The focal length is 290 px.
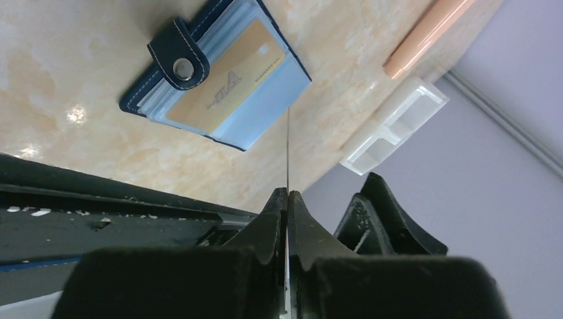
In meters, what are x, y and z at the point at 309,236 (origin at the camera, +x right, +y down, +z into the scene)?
(0.007, 0.022, 0.084)

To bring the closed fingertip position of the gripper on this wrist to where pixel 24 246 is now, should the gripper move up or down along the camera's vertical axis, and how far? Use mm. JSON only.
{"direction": "down", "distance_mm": 45}

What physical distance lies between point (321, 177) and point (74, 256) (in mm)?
681

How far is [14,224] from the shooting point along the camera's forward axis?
0.187 meters

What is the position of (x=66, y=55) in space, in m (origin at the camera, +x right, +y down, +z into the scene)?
(-0.099, -0.047, 0.128)

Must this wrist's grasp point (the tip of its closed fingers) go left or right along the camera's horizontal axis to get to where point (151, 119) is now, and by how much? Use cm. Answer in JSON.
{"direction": "left", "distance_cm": 8.5}

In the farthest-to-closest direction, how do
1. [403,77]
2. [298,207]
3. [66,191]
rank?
1. [403,77]
2. [66,191]
3. [298,207]

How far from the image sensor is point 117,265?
32 millimetres

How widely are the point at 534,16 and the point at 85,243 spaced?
0.851 m

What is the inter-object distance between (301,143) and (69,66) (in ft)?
1.148

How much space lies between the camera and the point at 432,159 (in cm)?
84.0

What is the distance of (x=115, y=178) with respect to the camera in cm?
22.0

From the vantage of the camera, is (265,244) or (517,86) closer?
(265,244)

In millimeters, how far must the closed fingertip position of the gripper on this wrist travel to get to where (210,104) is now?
97

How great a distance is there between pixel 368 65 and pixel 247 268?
1.286 ft

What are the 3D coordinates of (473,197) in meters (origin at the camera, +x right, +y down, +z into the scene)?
(0.526, 0.105, 0.800)

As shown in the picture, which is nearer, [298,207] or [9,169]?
[298,207]

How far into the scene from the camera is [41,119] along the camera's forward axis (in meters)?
0.144

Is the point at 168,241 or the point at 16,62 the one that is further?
the point at 168,241

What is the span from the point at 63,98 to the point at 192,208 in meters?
0.258

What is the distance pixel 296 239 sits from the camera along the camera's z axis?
0.268ft

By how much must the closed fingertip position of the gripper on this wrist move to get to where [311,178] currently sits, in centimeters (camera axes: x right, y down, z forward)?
(6.4, 2.9, 59.7)

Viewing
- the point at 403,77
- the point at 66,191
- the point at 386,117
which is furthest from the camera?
the point at 386,117

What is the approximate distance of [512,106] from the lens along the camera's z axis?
0.776 metres

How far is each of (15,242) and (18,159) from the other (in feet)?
0.288

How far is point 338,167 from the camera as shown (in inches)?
34.37

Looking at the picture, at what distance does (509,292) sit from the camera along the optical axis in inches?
28.89
